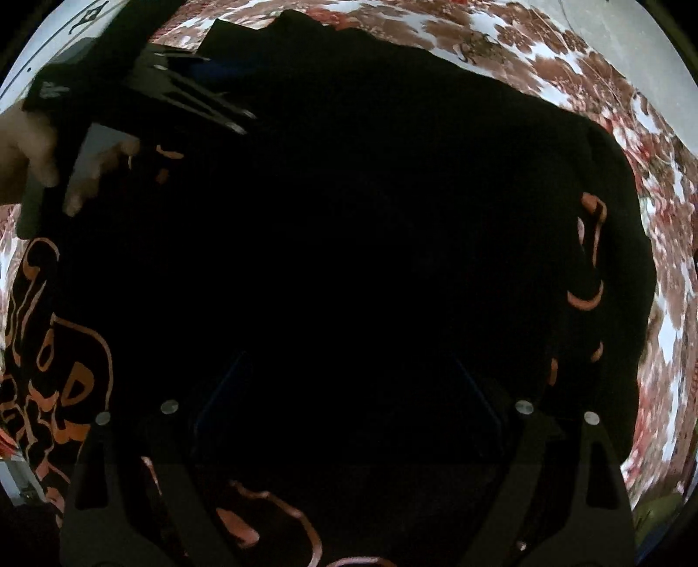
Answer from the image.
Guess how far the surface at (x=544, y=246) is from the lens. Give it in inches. About 5.1 in.
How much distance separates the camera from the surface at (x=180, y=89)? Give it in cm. That's 7.8 cm.
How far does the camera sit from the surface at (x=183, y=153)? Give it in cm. 15.9 cm, roughly.
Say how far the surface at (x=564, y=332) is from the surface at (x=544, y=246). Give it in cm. roughly 5.4 cm
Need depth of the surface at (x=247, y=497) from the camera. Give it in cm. It's 9.9 cm away.
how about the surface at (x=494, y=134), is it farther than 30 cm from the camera no
